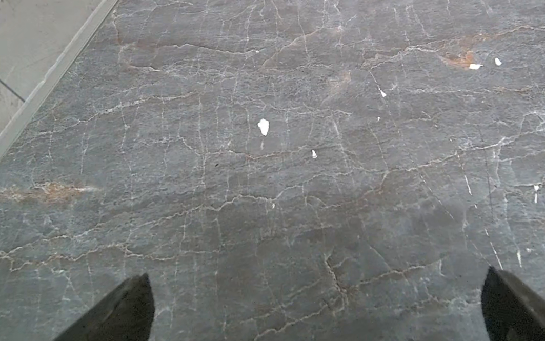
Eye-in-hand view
Prompt: What's the camera's distance to pixel (368, 17)?
Response: I'd estimate 21.9cm.

Prompt: Guess how far pixel (118, 158) is from the lens.
Response: It's about 20.9cm away.

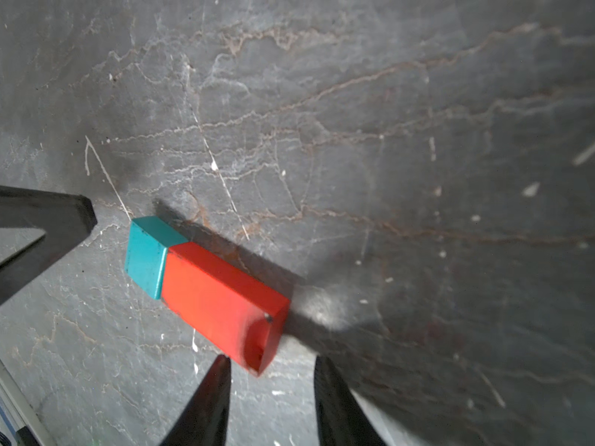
Prompt: What's the camera's distance to pixel (257, 155)?
Response: I'd estimate 10.0cm.

Prompt: Guess how far pixel (35, 256) is from the lens.
Response: It's about 9.5cm away.

